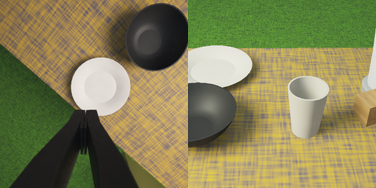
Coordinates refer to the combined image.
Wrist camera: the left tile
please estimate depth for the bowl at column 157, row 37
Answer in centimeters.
Maybe 35.8 cm.
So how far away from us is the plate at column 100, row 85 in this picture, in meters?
Looks like 0.386 m.
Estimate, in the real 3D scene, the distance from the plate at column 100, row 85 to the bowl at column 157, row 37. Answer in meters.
Looks like 0.204 m.
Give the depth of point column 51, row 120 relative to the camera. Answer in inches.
The camera is 43.4 in from point column 51, row 120.
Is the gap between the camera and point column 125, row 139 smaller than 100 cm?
Yes
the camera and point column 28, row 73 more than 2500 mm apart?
No
